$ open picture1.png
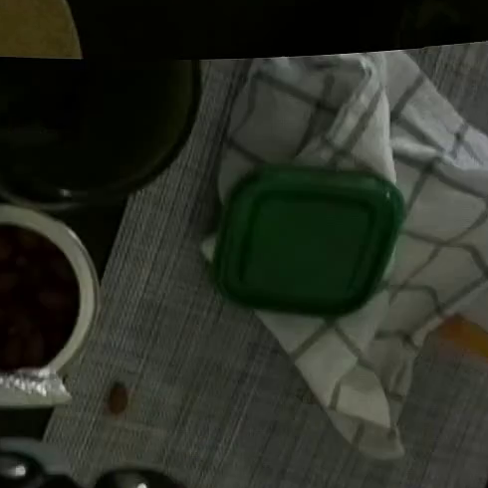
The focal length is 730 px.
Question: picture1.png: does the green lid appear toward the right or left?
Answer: right

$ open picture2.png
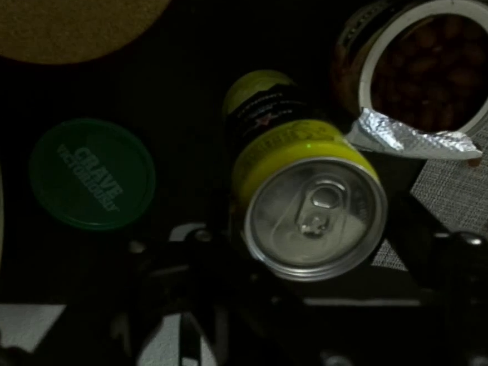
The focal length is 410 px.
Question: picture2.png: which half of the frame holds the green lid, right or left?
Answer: left

